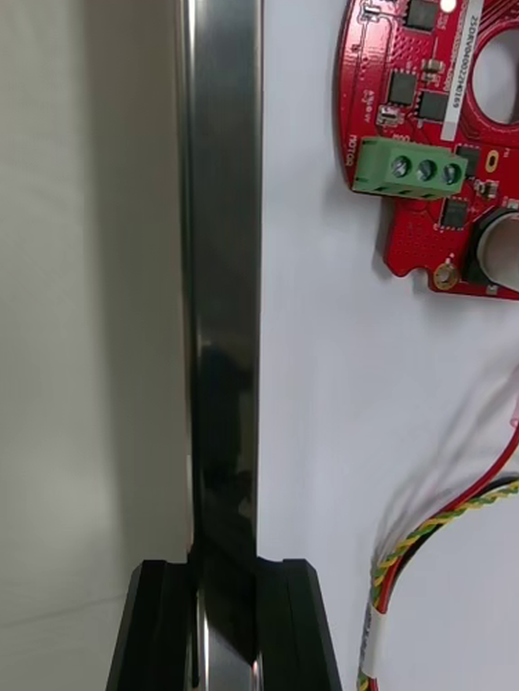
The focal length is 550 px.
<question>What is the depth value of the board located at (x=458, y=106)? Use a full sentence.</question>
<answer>Measured from the camera, the board located at (x=458, y=106) is 12.7 centimeters away.</answer>
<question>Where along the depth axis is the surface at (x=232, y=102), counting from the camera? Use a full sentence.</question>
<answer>The surface at (x=232, y=102) sits 7.3 centimeters from the camera.</answer>
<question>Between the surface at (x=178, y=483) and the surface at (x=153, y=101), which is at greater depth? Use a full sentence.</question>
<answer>Of the surface at (x=178, y=483) and the surface at (x=153, y=101), the one with the larger depth is the surface at (x=178, y=483).</answer>
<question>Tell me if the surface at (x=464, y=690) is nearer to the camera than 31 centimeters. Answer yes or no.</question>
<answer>Yes.</answer>
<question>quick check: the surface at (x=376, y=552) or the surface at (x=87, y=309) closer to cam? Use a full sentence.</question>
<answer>Weighing the surface at (x=376, y=552) against the surface at (x=87, y=309) for camera distance, the nearer is the surface at (x=87, y=309).</answer>
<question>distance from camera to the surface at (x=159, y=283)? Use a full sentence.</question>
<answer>The camera sees the surface at (x=159, y=283) at a depth of 13.0 centimeters.</answer>
